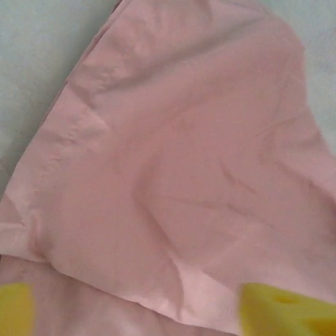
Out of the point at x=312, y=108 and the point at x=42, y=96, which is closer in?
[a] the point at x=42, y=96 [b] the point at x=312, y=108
[a]

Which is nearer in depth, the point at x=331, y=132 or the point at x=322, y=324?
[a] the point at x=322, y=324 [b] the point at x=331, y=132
[a]

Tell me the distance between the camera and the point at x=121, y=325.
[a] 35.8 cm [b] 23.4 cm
[b]

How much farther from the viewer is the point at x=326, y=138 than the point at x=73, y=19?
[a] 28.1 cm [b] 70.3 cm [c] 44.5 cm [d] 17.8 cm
[a]

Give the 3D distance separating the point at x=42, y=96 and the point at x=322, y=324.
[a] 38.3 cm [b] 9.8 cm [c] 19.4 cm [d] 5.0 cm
[c]

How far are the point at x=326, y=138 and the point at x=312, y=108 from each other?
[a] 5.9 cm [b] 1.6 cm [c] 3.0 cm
[a]

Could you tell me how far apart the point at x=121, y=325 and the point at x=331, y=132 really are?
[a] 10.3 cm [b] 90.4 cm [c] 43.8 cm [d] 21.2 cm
[c]

